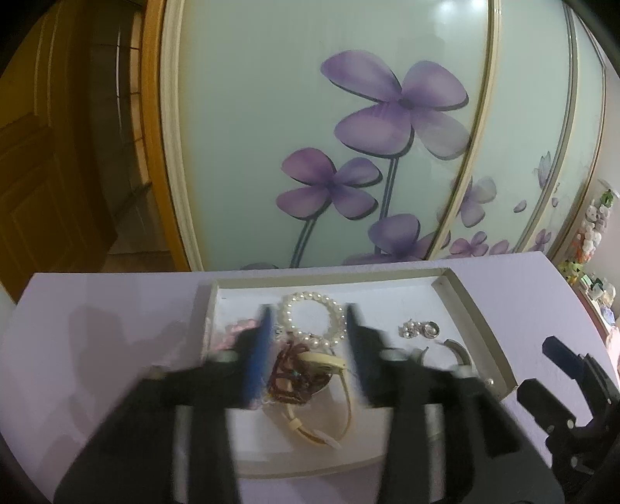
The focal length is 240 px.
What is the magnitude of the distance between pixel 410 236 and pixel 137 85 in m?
2.72

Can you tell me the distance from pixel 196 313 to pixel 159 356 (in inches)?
2.55

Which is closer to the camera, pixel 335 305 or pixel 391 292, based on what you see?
pixel 335 305

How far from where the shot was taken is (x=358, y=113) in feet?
1.56

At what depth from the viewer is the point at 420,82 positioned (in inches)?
16.75

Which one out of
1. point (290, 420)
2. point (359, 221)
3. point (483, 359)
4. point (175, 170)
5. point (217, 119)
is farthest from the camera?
point (359, 221)

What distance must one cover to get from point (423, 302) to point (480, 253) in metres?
1.00

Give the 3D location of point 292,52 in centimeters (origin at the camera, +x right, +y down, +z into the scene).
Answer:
(-3.4, -41.2, 36.1)

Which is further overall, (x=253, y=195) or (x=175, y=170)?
(x=253, y=195)

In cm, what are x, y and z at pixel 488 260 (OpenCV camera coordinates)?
(33.6, 1.4, 35.4)

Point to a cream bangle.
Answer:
(323, 362)

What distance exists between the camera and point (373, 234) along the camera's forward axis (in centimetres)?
72.2

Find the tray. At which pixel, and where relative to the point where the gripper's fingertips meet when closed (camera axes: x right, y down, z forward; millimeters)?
(471, 307), offset (201, 33, 108)

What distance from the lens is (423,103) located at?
46.5 centimetres

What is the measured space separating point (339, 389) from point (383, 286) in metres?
0.14

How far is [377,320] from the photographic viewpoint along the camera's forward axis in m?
0.24

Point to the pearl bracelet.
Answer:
(314, 316)

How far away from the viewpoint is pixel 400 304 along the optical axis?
264mm

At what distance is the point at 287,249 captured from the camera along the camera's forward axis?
70.3 centimetres

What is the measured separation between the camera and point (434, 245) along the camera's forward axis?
0.79 metres
